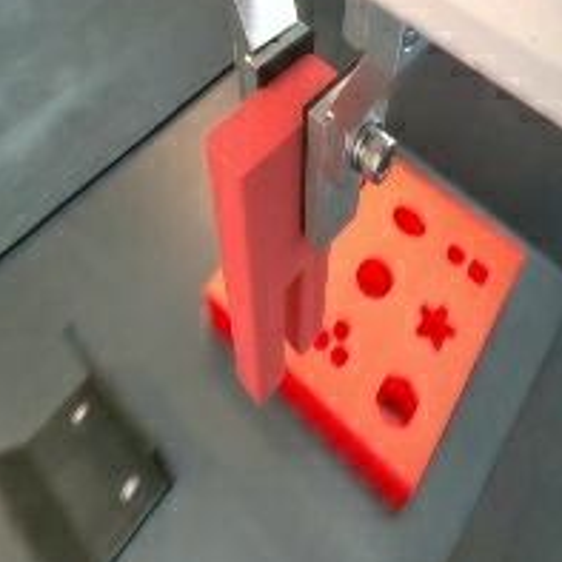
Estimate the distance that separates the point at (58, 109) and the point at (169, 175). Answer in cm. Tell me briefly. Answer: About 14.0 centimeters, straight-line.
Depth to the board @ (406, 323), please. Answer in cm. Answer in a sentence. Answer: It's about 41.4 centimeters away.
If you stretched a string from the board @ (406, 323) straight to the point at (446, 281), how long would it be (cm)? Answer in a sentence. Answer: That's roughly 5.8 centimeters.
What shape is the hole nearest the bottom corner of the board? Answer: It looks like a hexagon.
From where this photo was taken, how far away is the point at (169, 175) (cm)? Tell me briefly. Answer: Maybe 55.5 centimeters.
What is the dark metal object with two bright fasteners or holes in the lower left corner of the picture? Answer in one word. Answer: Bracket
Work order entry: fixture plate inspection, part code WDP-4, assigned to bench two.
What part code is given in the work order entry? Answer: WDP-4
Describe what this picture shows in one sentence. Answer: A metal gripper holds a red block with a notched lower end above a grey surface, where an orange-red board with holes of various shapes is lying.
